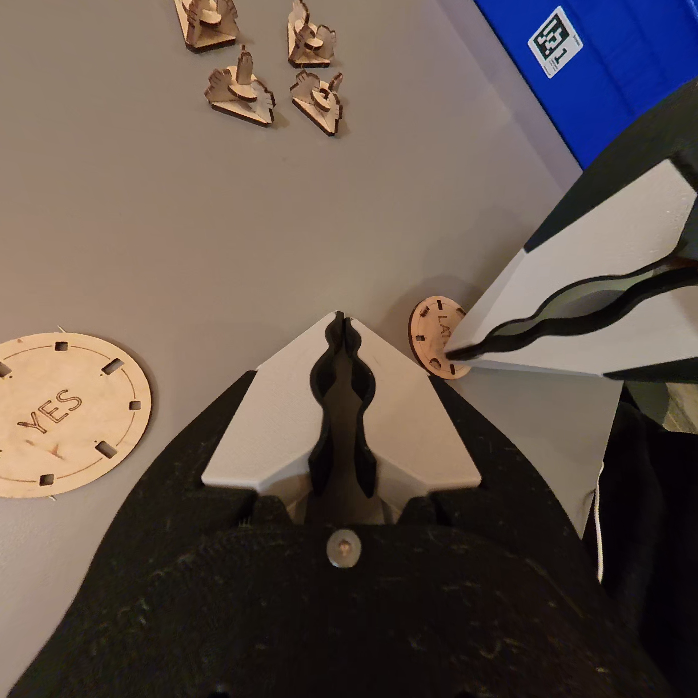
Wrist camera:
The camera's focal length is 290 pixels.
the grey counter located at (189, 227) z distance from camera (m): 0.130
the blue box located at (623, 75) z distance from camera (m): 0.258
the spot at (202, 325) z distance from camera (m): 0.125
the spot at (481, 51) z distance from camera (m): 0.277
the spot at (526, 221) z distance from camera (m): 0.252
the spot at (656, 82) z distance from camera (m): 0.249
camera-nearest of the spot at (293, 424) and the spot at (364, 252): spot at (293, 424)
